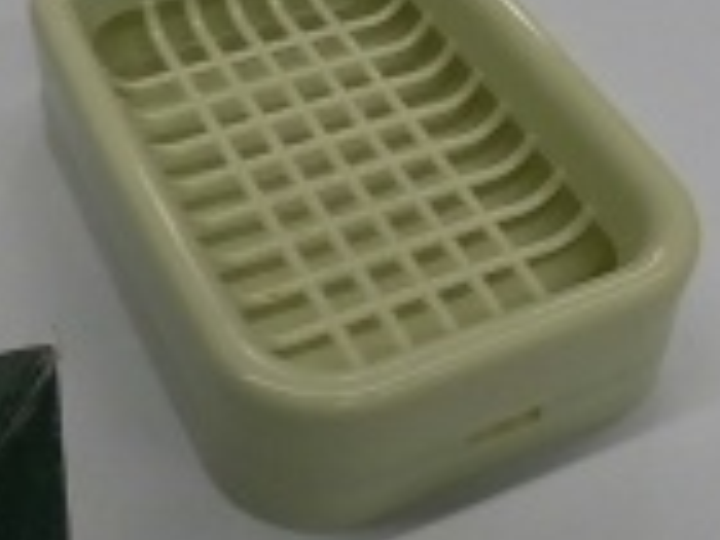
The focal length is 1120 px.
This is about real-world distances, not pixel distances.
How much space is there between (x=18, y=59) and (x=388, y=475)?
0.448 feet

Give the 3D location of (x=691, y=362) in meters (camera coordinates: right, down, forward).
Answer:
(0.060, 0.017, 0.205)

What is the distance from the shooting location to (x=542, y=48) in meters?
0.211

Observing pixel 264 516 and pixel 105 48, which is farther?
pixel 105 48

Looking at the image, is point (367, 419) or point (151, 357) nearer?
point (367, 419)

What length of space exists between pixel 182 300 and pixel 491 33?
0.086 metres

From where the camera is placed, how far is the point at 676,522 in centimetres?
18.3

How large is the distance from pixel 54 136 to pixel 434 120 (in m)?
0.076

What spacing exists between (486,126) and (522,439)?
0.211ft

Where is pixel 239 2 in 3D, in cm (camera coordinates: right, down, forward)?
(-2.6, -5.5, 23.7)

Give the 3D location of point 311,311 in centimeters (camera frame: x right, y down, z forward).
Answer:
(-0.9, 0.7, 19.0)

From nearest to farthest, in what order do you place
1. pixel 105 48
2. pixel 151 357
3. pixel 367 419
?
pixel 367 419 < pixel 151 357 < pixel 105 48

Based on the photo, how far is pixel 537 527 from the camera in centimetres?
18.1

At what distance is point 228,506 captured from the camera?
0.181m

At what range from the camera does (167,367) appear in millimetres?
189

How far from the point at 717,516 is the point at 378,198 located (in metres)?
0.083

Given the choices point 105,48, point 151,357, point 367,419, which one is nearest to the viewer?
point 367,419

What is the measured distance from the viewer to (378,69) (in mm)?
232

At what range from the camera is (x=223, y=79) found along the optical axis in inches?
9.00

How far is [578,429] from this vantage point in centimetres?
19.1

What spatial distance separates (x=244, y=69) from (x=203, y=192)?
0.120 ft

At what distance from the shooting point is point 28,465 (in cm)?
8.7
